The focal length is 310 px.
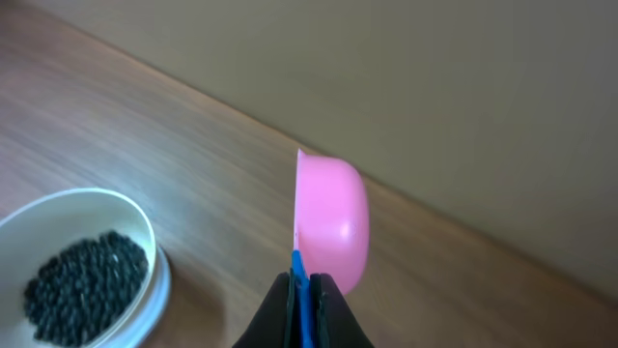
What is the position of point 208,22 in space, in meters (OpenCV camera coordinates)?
(-0.138, -0.213, 0.440)

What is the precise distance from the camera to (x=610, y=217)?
1.089ft

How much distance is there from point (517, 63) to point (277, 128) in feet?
1.14

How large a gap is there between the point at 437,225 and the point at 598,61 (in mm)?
267

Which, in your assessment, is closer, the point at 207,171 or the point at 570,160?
the point at 570,160

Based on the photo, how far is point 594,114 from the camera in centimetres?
27.2

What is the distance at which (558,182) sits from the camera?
33.4cm

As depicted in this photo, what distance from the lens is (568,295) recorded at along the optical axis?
0.41 metres

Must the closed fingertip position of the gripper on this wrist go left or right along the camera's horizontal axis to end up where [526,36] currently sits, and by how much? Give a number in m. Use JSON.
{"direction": "right", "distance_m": 0.185}

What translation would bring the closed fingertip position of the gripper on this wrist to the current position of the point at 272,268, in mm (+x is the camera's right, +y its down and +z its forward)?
(-42, 86, 306)

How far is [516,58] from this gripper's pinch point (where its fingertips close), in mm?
293

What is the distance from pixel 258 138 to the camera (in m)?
0.52

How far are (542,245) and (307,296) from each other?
0.46 metres

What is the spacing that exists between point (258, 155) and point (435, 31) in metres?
0.30

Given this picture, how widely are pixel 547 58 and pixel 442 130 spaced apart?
0.402ft

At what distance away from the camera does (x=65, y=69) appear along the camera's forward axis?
57.4 cm

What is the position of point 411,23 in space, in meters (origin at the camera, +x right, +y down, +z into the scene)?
(0.103, -0.145, 0.301)

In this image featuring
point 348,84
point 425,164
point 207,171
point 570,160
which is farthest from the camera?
point 207,171

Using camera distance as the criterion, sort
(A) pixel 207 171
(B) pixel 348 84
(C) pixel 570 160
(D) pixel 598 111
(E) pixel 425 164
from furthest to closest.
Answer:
(A) pixel 207 171
(E) pixel 425 164
(B) pixel 348 84
(C) pixel 570 160
(D) pixel 598 111

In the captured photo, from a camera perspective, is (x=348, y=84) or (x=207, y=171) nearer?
(x=348, y=84)

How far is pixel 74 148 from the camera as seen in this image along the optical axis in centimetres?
47.9

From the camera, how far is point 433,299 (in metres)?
0.39

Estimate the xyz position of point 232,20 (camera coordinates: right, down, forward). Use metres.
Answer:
(-0.098, -0.204, 0.416)

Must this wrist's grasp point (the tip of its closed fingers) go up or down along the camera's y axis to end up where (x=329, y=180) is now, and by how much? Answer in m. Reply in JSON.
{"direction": "up", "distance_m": 0.032}

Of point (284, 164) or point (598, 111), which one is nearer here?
point (598, 111)

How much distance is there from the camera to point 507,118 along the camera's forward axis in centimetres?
31.7

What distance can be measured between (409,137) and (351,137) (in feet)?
0.29
